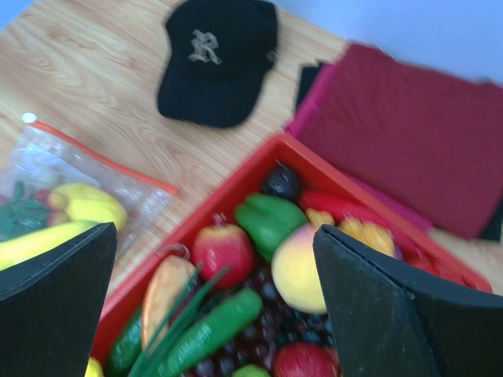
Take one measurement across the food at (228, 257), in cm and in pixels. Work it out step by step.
Physical span ≈ 7.5 cm
Endpoints: (197, 234), (249, 273)
Span in the image = √((249 − 197)² + (273 − 234)²) = 65 px
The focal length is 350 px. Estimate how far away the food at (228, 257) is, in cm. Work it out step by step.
Distance from the camera = focal length × physical span ÷ span in the image = 350 × 7.5 ÷ 65 = 40.4 cm
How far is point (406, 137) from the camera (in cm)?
44.8
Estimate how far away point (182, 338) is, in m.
0.34
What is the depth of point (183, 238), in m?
0.41
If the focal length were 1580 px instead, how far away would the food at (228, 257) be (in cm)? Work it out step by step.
Distance from the camera = focal length × physical span ÷ span in the image = 1580 × 7.5 ÷ 65 = 182.3 cm
